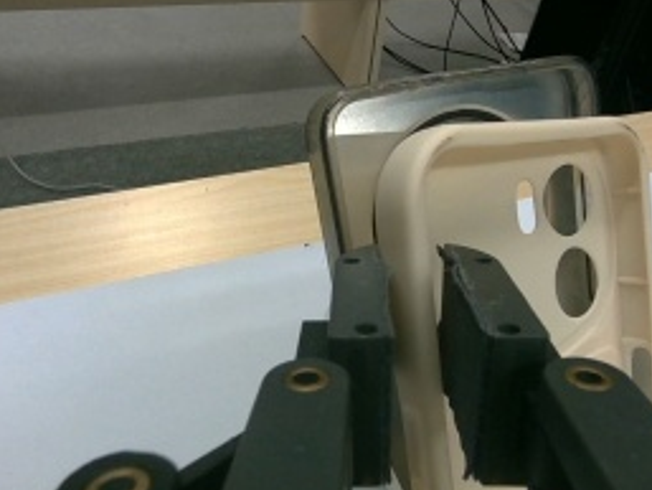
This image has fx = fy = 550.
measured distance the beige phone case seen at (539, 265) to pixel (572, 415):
80 mm.
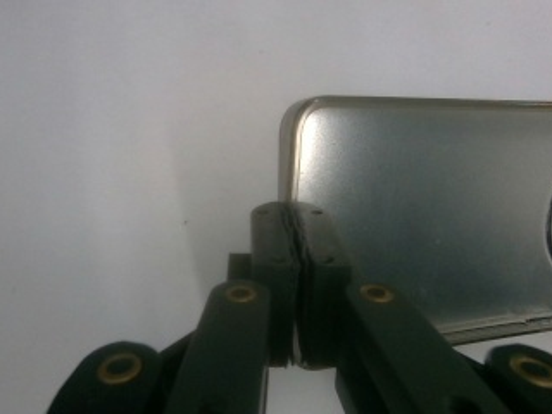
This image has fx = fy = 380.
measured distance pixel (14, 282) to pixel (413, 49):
230 mm.
